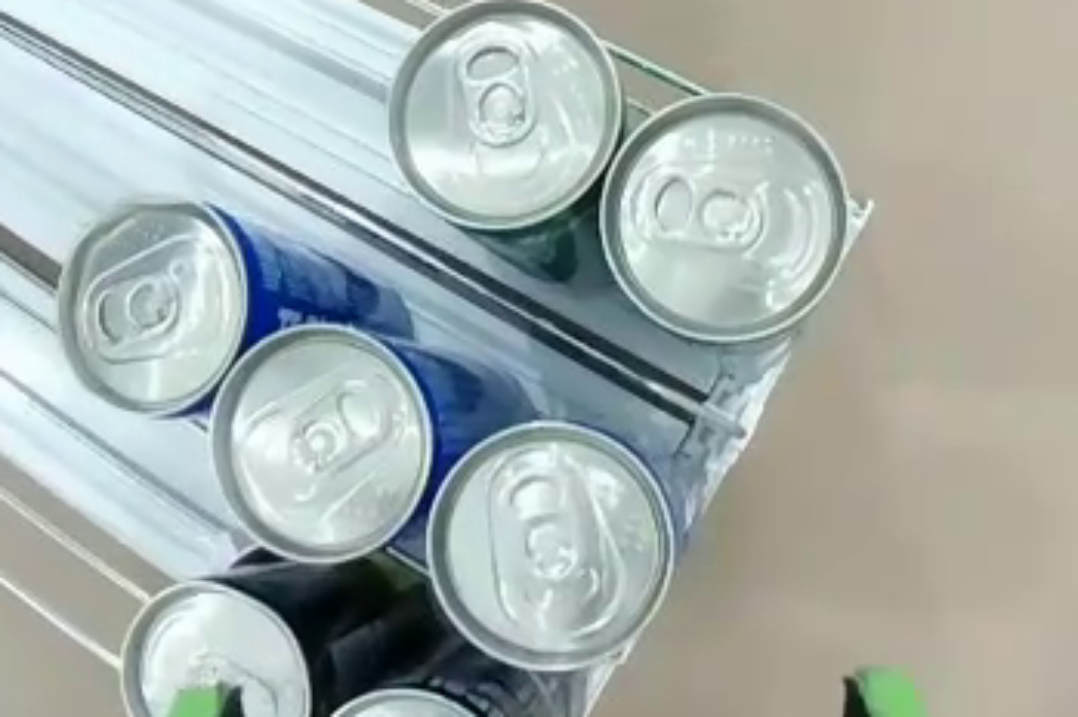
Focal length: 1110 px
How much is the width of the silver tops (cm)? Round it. 5 cm
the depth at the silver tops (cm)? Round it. 23 cm
